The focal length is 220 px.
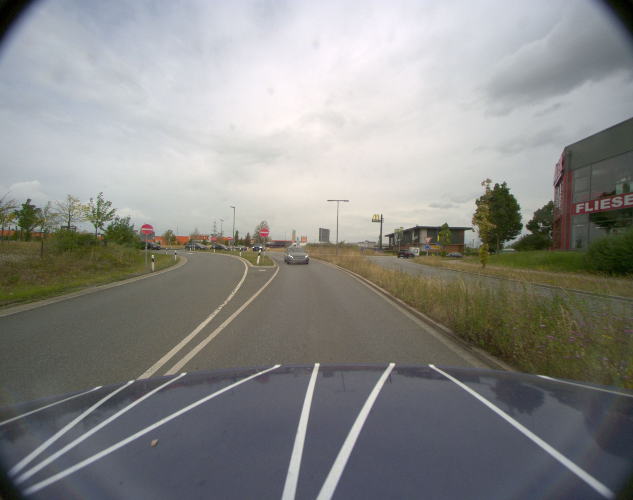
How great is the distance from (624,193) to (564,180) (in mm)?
5392

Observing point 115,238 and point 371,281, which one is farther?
point 115,238

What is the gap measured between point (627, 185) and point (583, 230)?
296 inches

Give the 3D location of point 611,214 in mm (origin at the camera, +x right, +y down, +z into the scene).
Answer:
(29463, -3777, 22320)

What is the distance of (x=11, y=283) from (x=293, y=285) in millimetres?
11895

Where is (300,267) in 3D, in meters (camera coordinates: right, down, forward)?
(-1.33, 1.14, 17.34)

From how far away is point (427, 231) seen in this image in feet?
231

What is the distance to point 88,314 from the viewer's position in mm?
5907

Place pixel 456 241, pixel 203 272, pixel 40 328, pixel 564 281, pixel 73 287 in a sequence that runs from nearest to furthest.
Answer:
pixel 40 328 → pixel 73 287 → pixel 564 281 → pixel 203 272 → pixel 456 241

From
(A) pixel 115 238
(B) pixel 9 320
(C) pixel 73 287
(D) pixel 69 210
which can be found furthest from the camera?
(A) pixel 115 238

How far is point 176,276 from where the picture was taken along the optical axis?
42.5 feet

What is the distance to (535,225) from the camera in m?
35.0

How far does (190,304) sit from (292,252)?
14084 mm

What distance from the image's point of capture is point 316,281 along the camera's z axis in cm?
1085

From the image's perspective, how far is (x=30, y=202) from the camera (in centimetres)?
3095

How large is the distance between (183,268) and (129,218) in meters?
19.2

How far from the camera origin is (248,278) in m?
11.8

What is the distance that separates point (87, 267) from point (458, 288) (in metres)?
19.6

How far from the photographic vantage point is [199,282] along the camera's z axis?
1062cm

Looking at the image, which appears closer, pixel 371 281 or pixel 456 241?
pixel 371 281

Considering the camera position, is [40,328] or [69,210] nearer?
[40,328]

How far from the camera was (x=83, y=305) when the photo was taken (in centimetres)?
695

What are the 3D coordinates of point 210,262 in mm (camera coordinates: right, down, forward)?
(-10244, 929, 21255)
